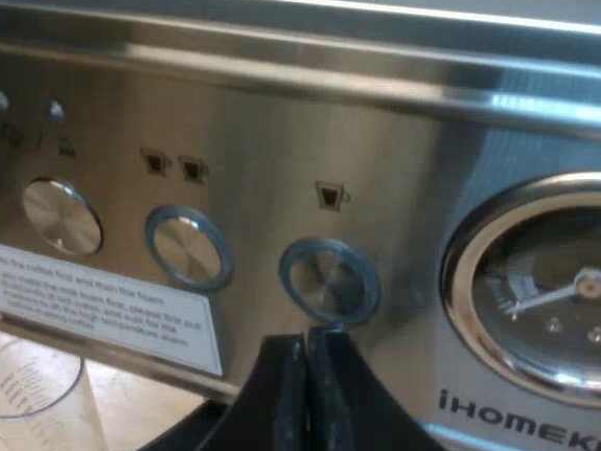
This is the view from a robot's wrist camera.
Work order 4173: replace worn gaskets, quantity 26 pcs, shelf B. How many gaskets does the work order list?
The work order lists 26 pcs.
how far apart the point at (111, 154) and the round pressure gauge at pixel (558, 285)
Give it in mm.
Best guess: 83 millimeters.
How much distance separates the camera from the point at (109, 391)? Give it in mm.
Approximately 439 millimeters.
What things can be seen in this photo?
Metal machine panel, round buttons, dial gauge, white label, clear cup, dark gripper
Between the point at (25, 213) and the round pressure gauge at pixel (558, 285), what's closest to the camera?
It looks like the round pressure gauge at pixel (558, 285) is nearer.
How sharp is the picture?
Somewhat soft and slightly blurry
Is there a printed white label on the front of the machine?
Yes, a white label with printed text is stuck on the front panel.
